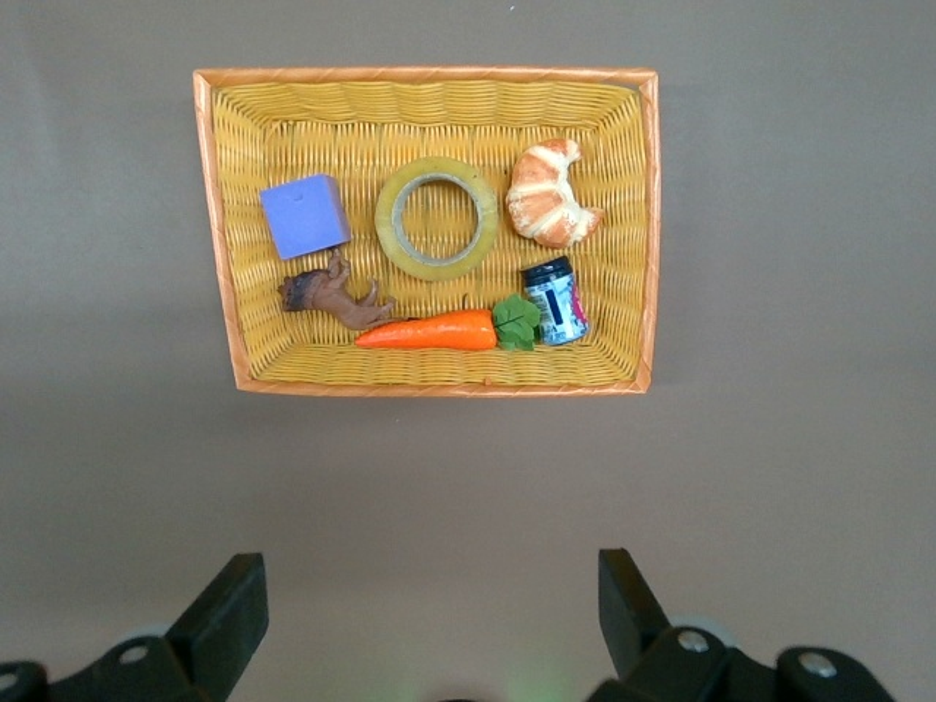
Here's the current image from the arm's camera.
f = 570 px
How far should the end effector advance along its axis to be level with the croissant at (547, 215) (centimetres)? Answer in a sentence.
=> In the gripper's forward direction, the gap from the tips to the croissant at (547, 215) measures 36.6 centimetres.
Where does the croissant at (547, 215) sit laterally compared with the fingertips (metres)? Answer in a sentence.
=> To line the gripper up with the croissant at (547, 215), it needs to move 0.083 metres to the right.
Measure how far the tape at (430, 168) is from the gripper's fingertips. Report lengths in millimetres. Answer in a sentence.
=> The separation between the fingertips and the tape at (430, 168) measures 421 millimetres.
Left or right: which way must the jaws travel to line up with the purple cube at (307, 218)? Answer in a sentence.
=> Aligning the TCP with the purple cube at (307, 218) requires a shift to the left.
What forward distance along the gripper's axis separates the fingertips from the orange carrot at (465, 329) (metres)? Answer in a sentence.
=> The orange carrot at (465, 329) lies ahead of the gripper tips, along the gripper axis, by 0.389 metres.
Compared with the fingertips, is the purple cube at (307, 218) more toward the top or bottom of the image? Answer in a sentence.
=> The purple cube at (307, 218) is closer to the top edge than the fingertips.
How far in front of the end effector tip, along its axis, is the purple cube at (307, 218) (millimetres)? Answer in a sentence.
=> The purple cube at (307, 218) lies ahead of the gripper tips, along the gripper axis, by 347 millimetres.
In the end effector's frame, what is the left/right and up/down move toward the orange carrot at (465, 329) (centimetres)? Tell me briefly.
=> Shift 0.9 centimetres to the right and 3.8 centimetres up.
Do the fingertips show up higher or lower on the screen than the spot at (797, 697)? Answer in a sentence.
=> The fingertips are higher in the photo.
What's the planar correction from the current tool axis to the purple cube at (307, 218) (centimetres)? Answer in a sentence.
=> The gripper should go 12.8 centimetres to the left and 13.8 centimetres up.
